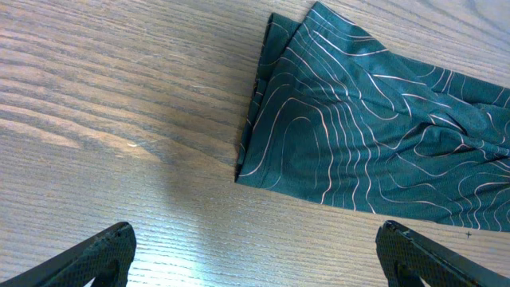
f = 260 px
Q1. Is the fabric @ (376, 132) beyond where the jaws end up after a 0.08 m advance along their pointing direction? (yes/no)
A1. Yes.

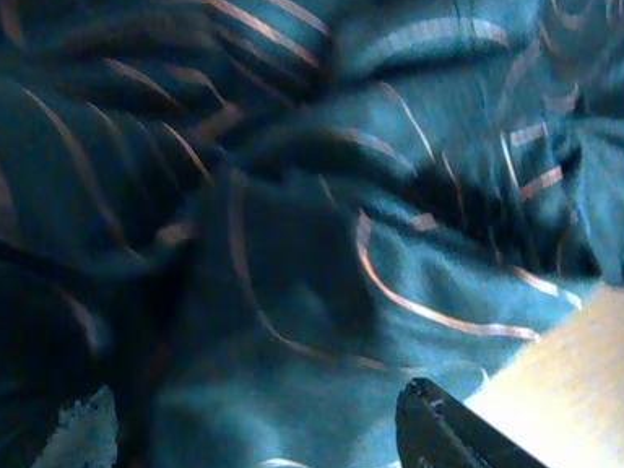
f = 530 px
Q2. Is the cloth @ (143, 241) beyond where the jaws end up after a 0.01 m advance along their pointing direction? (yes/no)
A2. Yes.

